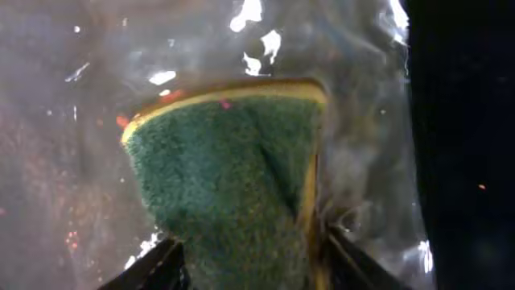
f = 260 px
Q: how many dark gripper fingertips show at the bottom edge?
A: there are two dark fingertips at the bottom.
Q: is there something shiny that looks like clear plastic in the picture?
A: yes, there's a shiny, see-through plastic-looking surface.
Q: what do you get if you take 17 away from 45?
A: 28
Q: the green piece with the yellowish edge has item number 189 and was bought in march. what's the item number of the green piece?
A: 189
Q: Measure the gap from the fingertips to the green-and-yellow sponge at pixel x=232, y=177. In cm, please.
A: 3.1 cm
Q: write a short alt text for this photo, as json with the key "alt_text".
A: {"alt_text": "blurry close-up of a green piece with a yellowish edge against shiny clear plastic, above two dark gripper tips"}
